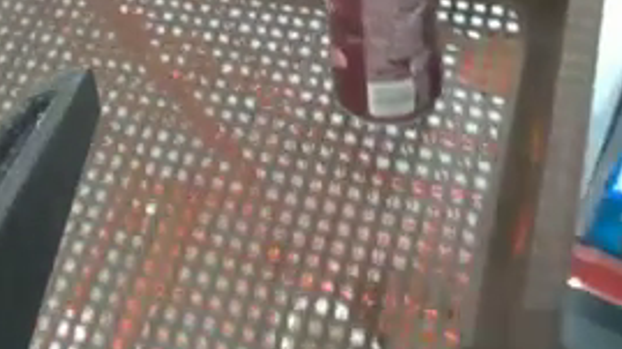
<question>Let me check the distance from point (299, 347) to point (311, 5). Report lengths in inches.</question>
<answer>~8 inches</answer>
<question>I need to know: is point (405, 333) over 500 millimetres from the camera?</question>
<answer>no</answer>
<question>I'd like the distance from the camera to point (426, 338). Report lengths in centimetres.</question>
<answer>~37 centimetres</answer>
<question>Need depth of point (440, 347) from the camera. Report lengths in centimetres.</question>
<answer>~37 centimetres</answer>
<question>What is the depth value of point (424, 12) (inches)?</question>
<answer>~14 inches</answer>
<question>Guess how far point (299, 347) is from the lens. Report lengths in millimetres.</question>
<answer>~377 millimetres</answer>
